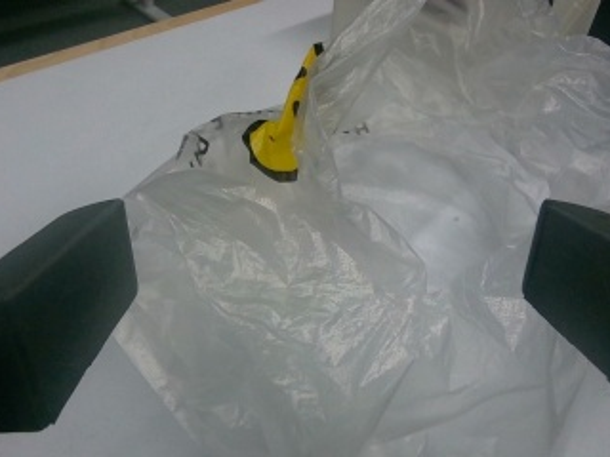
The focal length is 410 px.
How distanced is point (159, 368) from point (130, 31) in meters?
0.394

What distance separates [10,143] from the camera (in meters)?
0.297

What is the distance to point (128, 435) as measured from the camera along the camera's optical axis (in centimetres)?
19.2

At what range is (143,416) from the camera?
0.649 ft

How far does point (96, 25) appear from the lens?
161.5 cm

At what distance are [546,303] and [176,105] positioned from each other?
0.337 meters

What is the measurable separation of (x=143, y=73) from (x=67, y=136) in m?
0.105

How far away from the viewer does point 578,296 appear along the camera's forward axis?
0.249 feet

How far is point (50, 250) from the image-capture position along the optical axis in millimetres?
63

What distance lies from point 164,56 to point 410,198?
10.94 inches

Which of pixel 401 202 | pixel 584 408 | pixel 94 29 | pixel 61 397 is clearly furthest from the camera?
pixel 94 29

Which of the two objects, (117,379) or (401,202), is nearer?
(117,379)

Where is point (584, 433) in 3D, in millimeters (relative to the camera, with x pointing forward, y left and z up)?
(227, -154, -113)

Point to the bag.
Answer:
(393, 286)

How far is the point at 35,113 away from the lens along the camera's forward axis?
0.322 metres

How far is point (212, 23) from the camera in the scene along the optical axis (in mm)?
463

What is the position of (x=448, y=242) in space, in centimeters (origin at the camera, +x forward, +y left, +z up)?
(29.6, -10.3, -1.0)
